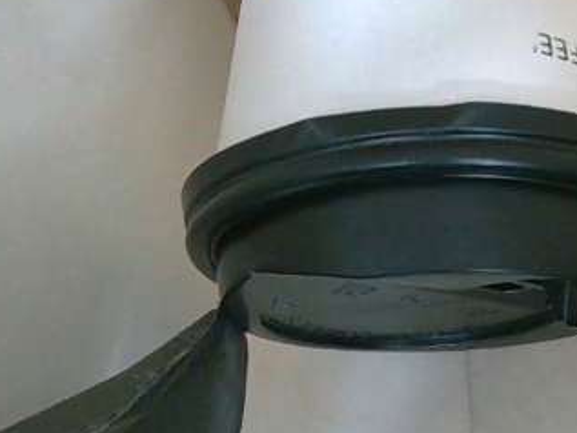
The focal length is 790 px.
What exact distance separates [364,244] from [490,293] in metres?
0.024

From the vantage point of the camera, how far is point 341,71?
14.2cm

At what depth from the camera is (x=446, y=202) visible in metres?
0.122

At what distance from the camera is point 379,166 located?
0.405ft

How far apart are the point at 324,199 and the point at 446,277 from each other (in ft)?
0.081

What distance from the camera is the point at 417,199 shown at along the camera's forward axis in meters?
0.124

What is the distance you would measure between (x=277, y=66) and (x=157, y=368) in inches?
2.53

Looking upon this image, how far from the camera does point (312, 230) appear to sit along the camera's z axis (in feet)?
0.425

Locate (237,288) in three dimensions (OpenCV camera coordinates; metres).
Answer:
(-0.008, 0.012, 0.138)

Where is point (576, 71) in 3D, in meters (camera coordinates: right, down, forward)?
(0.052, -0.026, 0.136)

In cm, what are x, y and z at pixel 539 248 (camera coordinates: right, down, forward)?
(4.0, 0.5, 12.0)

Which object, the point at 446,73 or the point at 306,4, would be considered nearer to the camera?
the point at 446,73

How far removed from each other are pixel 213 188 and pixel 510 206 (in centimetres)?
5.1

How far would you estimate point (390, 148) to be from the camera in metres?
0.123

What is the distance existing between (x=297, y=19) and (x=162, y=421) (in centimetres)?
8.3

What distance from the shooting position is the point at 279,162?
132 millimetres

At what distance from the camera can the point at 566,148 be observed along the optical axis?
121mm

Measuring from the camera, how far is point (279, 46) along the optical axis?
6.12 inches
